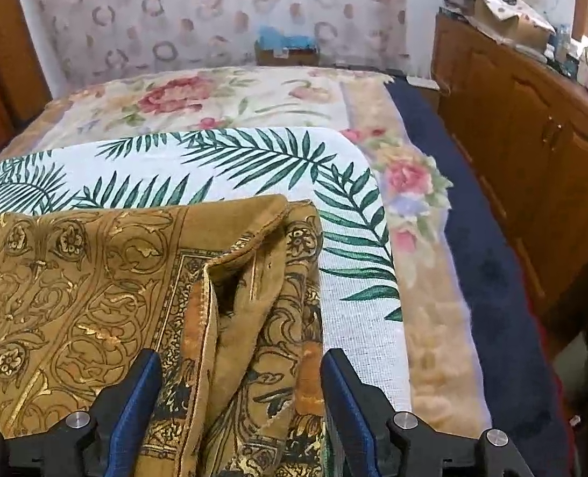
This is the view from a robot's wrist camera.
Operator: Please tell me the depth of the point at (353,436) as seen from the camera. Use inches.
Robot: Looking through the camera, the point at (353,436) is about 2.9 in away.
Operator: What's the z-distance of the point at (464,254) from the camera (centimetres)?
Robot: The range from the camera to the point at (464,254) is 52.2 cm.
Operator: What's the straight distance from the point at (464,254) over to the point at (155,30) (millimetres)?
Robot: distance from the point at (464,254) to the point at (155,30) is roughly 1931 mm
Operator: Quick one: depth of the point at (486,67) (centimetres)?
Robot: The range from the camera to the point at (486,67) is 116.4 cm.
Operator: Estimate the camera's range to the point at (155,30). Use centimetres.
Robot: The camera sees the point at (155,30) at a depth of 154.0 cm.
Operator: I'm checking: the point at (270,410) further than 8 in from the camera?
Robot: Nope.
